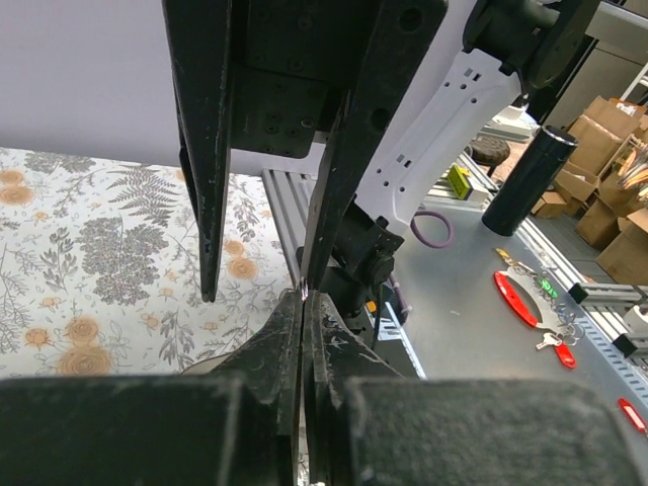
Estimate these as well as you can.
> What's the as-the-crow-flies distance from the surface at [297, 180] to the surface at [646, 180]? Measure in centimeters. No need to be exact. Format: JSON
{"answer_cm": 309}
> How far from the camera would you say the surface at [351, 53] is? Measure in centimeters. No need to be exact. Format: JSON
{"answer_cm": 15}
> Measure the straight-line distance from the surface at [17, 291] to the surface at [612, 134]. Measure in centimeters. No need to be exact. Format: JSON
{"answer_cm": 382}
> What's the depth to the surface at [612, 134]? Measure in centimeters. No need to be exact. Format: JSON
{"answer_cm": 325}
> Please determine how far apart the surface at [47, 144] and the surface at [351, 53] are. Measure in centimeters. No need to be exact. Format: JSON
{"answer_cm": 66}
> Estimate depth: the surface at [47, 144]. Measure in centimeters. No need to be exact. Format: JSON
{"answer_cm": 65}
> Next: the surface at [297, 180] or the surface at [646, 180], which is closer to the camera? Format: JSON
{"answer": "surface at [297, 180]"}
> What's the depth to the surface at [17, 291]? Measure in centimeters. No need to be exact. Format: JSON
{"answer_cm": 44}
